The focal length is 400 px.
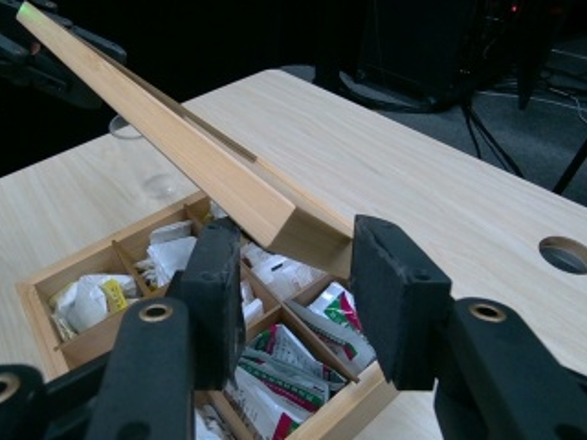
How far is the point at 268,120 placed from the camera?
1.994ft

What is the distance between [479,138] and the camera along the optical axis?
1.699m

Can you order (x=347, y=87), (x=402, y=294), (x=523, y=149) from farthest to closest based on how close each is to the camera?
(x=347, y=87), (x=523, y=149), (x=402, y=294)

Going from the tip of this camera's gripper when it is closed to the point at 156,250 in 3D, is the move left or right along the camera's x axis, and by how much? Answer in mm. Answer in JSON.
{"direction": "left", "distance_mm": 107}

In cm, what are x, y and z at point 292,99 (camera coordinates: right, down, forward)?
(-0.3, -19.6, 65.2)

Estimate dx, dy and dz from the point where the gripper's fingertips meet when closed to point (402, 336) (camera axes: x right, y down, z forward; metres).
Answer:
(0.020, 0.015, -0.038)

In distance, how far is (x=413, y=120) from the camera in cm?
181.3

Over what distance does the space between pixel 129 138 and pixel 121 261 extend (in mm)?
173

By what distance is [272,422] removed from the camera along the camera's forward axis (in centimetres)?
23.9

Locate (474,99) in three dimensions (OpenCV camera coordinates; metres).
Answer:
(0.843, -0.565, 1.937)

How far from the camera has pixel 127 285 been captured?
0.300 m

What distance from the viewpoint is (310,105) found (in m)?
0.637

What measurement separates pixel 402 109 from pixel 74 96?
5.836ft

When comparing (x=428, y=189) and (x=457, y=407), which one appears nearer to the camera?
(x=457, y=407)

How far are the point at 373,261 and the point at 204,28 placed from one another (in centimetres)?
137.7

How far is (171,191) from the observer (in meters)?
0.487

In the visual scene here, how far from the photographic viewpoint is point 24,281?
0.295 metres

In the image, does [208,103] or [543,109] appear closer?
[208,103]

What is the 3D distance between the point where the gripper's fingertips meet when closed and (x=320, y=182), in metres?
0.390

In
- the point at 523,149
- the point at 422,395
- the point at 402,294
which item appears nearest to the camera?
the point at 402,294

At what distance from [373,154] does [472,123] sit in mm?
1450

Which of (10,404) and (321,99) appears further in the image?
(321,99)

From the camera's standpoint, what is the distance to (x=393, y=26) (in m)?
1.718

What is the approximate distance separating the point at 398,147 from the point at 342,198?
0.136m

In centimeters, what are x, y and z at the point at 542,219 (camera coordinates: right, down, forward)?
(26.8, -0.1, 45.3)

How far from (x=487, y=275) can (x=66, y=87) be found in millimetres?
386

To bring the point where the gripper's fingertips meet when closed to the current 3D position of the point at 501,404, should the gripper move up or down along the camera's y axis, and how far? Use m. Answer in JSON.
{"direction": "down", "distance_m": 0.016}
